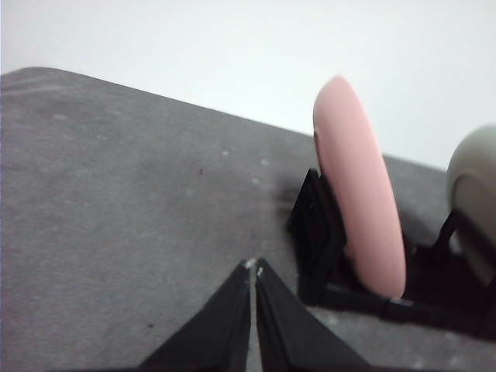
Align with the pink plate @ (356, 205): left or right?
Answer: right
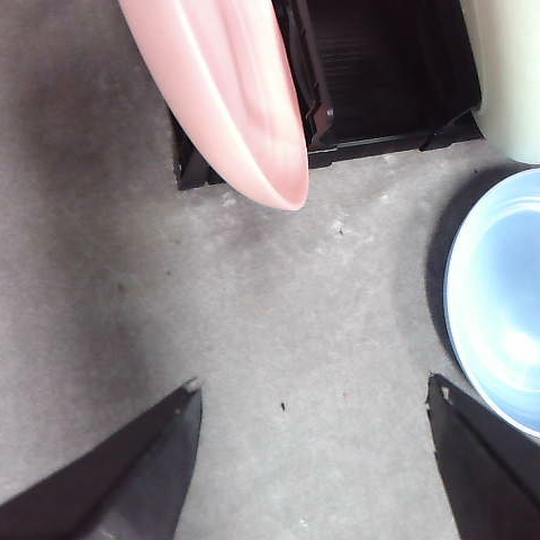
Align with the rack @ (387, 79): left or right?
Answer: right
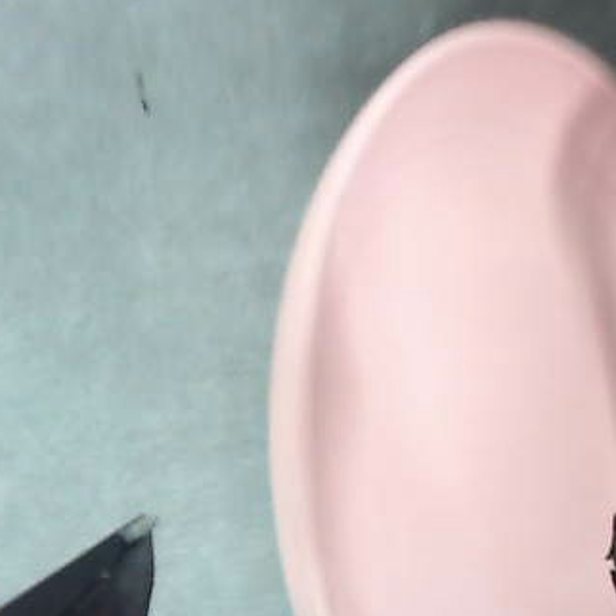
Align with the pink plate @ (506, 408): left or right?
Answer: right
